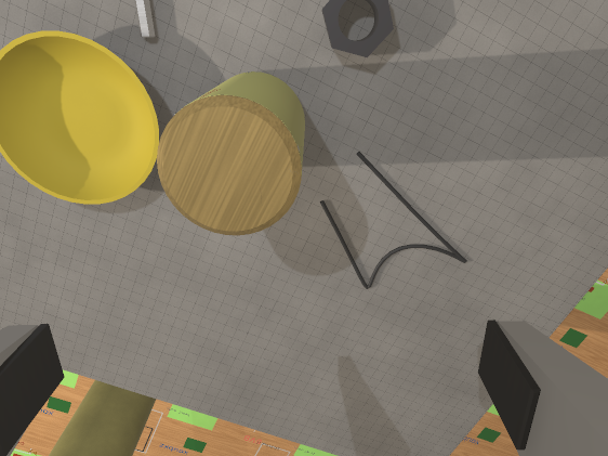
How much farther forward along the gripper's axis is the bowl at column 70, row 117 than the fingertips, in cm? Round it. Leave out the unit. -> 23
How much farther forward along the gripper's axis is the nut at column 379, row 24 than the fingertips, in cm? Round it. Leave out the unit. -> 21
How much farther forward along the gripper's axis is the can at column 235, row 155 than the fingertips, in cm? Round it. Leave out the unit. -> 11
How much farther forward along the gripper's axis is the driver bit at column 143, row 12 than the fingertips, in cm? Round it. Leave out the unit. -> 22
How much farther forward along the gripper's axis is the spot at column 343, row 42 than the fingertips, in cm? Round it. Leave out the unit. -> 21
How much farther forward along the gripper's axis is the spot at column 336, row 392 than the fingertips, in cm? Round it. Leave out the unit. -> 24
